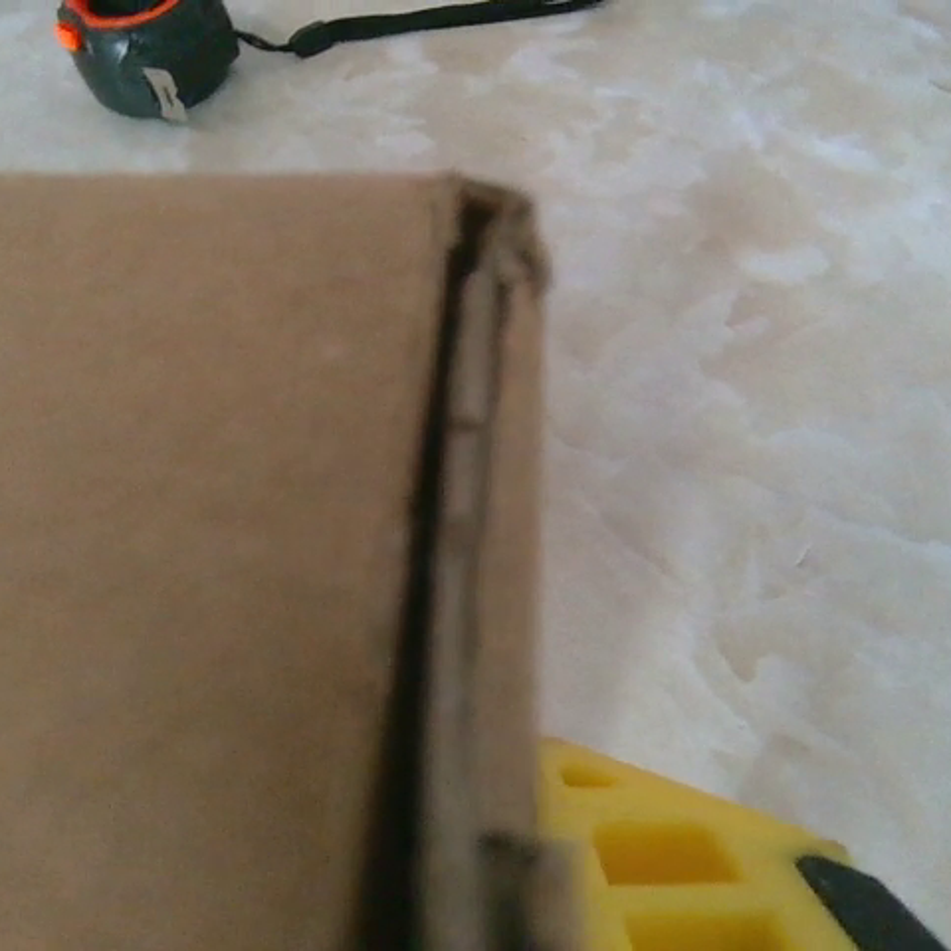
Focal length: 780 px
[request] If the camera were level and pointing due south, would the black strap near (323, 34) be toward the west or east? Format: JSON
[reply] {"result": "east"}
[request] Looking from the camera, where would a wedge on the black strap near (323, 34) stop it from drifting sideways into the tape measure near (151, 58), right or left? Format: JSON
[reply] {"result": "left"}
